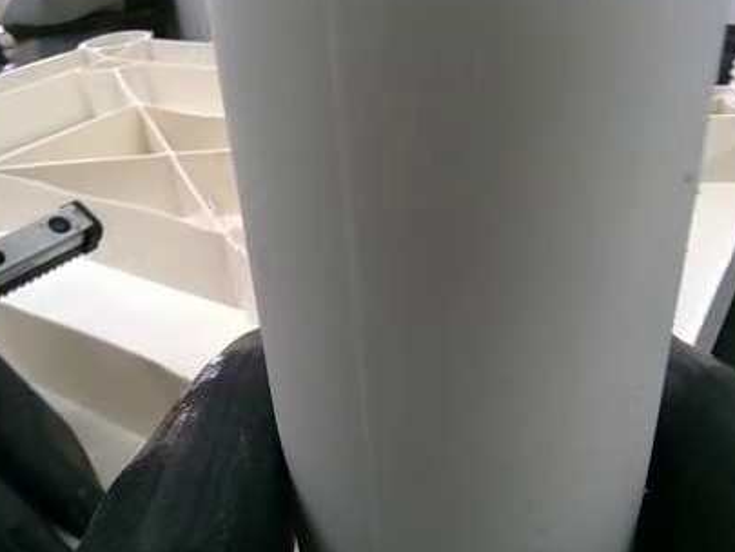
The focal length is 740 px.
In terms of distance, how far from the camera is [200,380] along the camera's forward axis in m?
0.072

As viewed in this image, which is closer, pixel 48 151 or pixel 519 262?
pixel 519 262

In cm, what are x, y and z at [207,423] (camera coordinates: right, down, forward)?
(-1.4, 1.3, 6.4)

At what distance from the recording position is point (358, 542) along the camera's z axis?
62mm

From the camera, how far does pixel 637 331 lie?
55 millimetres

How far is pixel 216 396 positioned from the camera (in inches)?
2.67

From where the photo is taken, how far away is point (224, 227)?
268 mm

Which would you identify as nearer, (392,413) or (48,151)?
(392,413)

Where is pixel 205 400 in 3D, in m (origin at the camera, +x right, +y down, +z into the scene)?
(-0.015, 0.011, 0.068)

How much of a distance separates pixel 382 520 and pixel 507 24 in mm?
39

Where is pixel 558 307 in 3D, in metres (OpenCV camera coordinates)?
(0.014, 0.002, 0.052)

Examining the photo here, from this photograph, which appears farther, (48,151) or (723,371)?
(48,151)

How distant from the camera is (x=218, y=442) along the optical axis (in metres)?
0.063

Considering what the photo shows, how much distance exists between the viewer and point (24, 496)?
0.518ft

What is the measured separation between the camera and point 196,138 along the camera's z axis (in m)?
0.375

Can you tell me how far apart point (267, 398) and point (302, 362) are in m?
0.011

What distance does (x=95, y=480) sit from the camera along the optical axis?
6.49 inches
